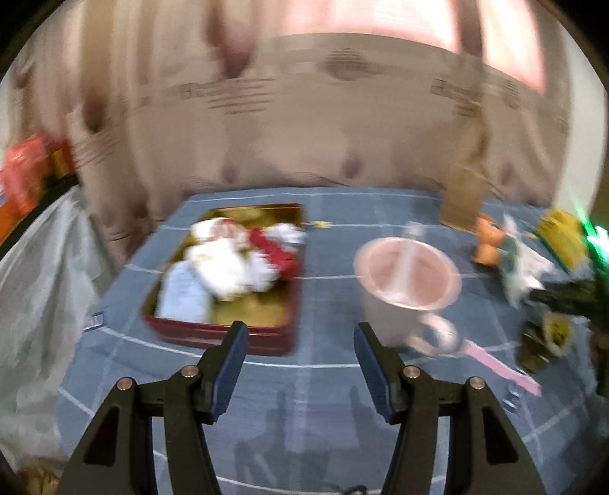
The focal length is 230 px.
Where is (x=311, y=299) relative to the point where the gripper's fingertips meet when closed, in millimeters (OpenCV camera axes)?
(14, 10, 147)

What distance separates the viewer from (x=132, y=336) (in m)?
0.239

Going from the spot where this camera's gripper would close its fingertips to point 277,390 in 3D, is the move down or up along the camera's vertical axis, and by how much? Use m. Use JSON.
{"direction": "down", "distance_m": 0.084}

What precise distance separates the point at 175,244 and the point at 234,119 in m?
0.287

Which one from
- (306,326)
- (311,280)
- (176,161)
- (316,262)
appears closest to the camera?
(306,326)

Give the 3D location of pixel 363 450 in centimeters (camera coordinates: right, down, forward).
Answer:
(5.3, 15.6, 14.2)

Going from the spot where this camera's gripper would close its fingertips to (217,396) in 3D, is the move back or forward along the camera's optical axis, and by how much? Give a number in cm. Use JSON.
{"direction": "back", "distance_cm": 6.4}

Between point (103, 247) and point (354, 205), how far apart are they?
2.452ft

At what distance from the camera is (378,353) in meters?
0.086

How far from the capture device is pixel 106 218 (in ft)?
1.511

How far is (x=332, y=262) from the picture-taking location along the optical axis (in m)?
0.324

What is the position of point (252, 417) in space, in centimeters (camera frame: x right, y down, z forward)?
(-4.3, 13.9, 17.3)

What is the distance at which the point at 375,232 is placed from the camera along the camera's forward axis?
369 mm

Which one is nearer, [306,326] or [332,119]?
[306,326]

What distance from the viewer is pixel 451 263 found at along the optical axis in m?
0.300

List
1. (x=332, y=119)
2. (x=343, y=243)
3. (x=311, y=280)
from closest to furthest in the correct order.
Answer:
(x=311, y=280)
(x=343, y=243)
(x=332, y=119)

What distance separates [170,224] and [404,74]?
0.583m

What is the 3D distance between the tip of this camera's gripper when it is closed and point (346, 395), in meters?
0.110

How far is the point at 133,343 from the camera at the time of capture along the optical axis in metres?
0.231

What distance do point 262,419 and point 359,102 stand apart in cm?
53.4

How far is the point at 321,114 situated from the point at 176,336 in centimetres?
46.2

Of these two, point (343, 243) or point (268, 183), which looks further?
point (268, 183)

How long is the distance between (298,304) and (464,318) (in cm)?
20.6

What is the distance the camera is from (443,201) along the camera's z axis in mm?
365

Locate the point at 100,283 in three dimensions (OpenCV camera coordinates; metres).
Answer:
(-0.631, 0.069, 0.534)

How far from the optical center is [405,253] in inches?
8.98
